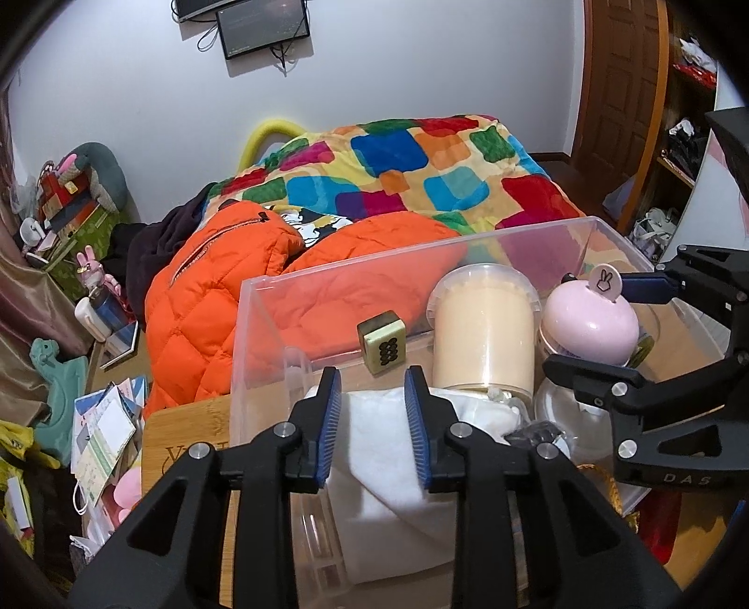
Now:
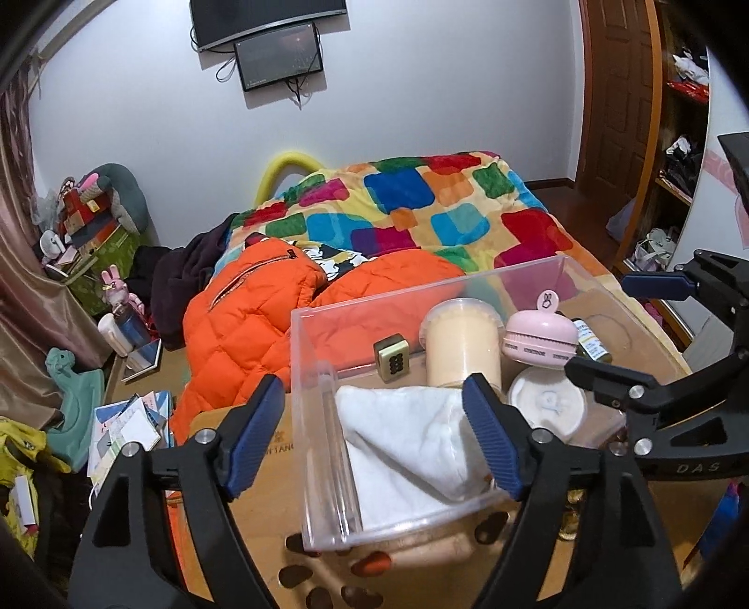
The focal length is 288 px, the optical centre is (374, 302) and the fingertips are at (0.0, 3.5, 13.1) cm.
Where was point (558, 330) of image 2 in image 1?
[616, 321]
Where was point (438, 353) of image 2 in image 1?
[452, 339]
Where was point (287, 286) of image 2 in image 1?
[253, 253]
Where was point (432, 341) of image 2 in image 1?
[443, 321]
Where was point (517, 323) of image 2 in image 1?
[559, 305]
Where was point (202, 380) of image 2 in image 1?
[160, 368]
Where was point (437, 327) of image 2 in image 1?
[451, 302]
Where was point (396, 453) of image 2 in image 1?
[389, 496]
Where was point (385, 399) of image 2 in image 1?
[371, 406]
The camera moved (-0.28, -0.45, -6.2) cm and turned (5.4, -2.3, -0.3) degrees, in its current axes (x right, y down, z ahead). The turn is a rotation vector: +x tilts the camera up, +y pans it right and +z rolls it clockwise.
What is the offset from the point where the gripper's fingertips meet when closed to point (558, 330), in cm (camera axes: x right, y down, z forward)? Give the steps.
In image 1: (616, 321)
Lens distortion: too large to triangulate
Estimated depth ≈ 16.7 cm
Right of the camera ≈ 12.5 cm
Down from the camera ≈ 1.9 cm
From the fingertips = (right, down, depth) - fingertips = (12.5, 1.9, 16.7) - (0.0, 3.5, 13.1) = (12.5, -1.6, 3.6) cm
Would closing now pinch that exact spot? no
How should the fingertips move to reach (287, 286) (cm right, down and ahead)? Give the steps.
In image 1: (253, 253)
Lens distortion: too large to triangulate
Estimated depth ≈ 32.1 cm
Right of the camera ≈ -10.1 cm
Down from the camera ≈ -1.8 cm
From the fingertips = (right, down, depth) - fingertips = (-10.1, -1.8, 32.1) - (0.0, 3.5, 13.1) = (-10.1, -5.3, 19.0) cm
Would closing now pinch that exact spot? no
